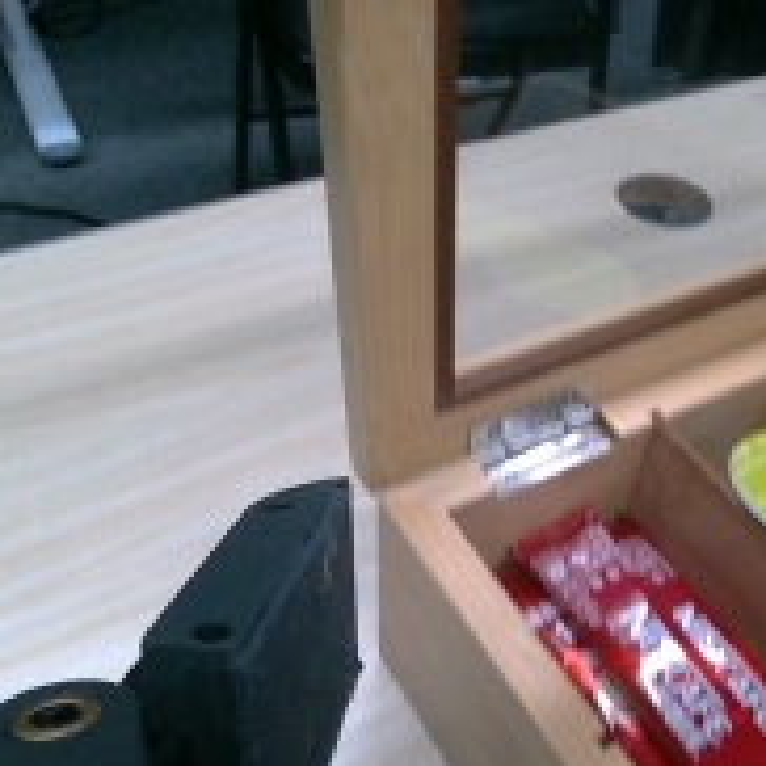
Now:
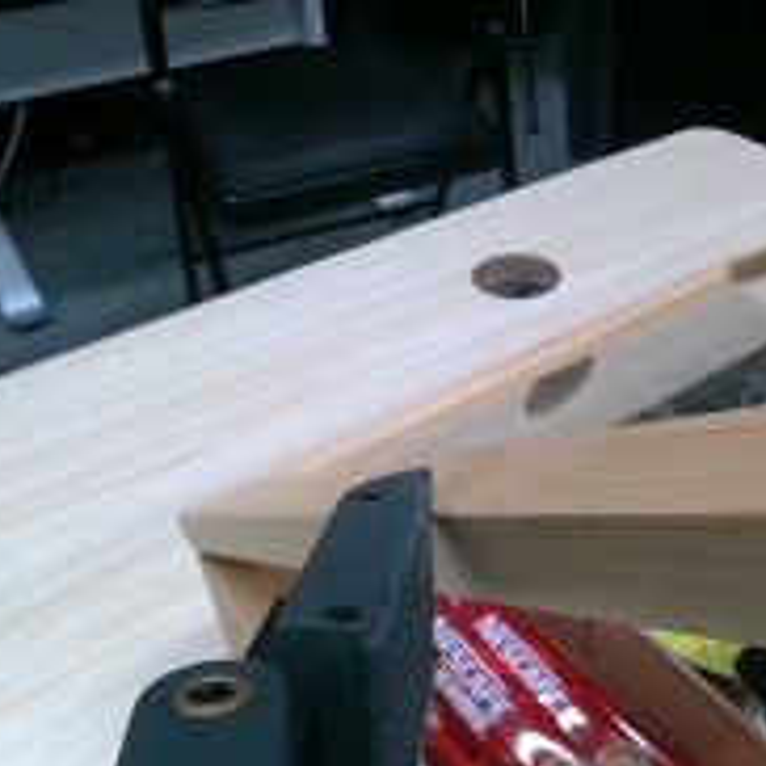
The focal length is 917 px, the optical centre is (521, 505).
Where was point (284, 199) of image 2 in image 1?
hidden
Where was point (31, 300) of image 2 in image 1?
[67, 135]
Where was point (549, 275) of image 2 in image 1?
[696, 203]
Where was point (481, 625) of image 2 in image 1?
[681, 615]
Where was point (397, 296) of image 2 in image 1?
[533, 203]
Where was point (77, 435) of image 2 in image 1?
[182, 313]
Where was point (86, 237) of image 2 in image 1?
[129, 74]
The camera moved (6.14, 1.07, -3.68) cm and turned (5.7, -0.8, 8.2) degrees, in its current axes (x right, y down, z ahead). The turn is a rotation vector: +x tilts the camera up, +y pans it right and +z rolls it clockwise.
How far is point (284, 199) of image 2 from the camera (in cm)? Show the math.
Same point in image 1: hidden, so can't triangulate
Depth: about 112.4 cm
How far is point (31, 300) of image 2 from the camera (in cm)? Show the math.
Same point in image 1: (67, 135)
Lens distortion: small
Corrected for the turn = (67, 135) rotated by (-5.7, 0.8, -8.2) degrees = (56, 303)
Shift in x = 56 - 31 = 25 px
Pixels from centre = 56 - 521 = -465 px
Depth = (focal length * move right - pixels from centre * move ahead) / shift = (917 * 6.14 - (-465) * (-3.68)) / 25 = (5630.38 - 1711.2) / 25 = 3919.18 / 25 = 156.8 cm
